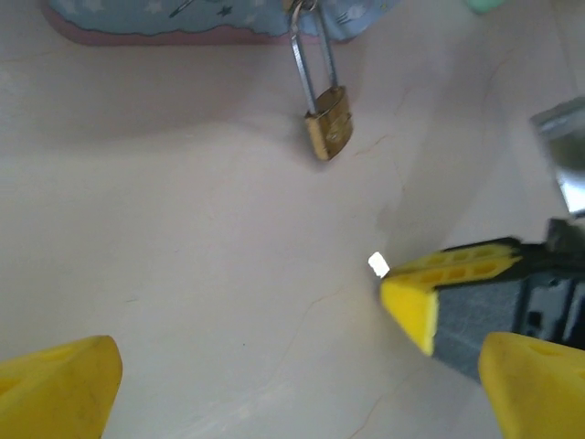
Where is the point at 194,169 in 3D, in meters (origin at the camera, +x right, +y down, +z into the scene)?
(-0.041, -0.020, 0.150)

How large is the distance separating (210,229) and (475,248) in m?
0.14

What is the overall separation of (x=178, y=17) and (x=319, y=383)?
0.546 ft

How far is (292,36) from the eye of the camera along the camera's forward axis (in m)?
0.15

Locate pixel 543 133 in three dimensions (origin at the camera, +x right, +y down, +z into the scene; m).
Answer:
(0.095, -0.032, 0.135)

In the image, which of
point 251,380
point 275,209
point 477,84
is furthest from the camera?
point 477,84

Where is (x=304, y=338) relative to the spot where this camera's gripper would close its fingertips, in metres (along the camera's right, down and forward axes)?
(0.004, 0.022, 0.073)

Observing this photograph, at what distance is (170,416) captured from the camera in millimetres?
127

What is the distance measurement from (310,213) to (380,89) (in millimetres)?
109

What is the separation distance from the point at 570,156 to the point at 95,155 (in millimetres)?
172

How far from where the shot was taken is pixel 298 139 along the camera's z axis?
18.6 cm

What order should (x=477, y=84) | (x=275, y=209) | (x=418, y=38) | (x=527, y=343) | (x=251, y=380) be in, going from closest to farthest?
(x=527, y=343)
(x=251, y=380)
(x=275, y=209)
(x=418, y=38)
(x=477, y=84)

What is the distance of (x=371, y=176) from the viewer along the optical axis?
0.21 m

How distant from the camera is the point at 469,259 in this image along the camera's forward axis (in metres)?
0.18

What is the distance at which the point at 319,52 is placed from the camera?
8.14 inches

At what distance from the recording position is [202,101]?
0.16m

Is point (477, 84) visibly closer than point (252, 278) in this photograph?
No

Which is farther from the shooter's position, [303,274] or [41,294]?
[303,274]

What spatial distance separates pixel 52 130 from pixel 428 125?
232mm

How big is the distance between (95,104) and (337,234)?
12.4 centimetres

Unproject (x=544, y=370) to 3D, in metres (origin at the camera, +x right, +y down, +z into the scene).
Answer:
(0.050, 0.031, 0.071)

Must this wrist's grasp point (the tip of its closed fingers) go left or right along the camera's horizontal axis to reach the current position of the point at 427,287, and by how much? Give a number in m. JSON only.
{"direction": "right", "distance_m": 0.061}

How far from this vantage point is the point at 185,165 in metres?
0.15

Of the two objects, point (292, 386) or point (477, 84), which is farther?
point (477, 84)

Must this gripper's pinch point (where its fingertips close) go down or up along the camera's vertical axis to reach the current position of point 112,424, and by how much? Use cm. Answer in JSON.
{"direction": "down", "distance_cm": 3.3}

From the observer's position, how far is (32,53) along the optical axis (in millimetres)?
122

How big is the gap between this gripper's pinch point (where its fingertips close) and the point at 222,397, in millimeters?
65
